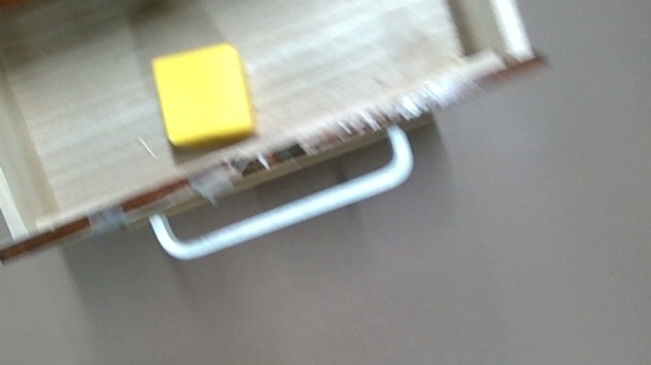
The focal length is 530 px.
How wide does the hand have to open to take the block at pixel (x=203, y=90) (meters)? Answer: Around 0.05 m, I'd say.
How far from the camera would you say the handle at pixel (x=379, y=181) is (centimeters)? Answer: 34 cm, roughly.
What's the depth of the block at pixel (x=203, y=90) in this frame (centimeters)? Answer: Somewhere near 31 cm.
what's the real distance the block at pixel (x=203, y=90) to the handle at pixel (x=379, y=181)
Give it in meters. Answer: About 0.12 m apart.
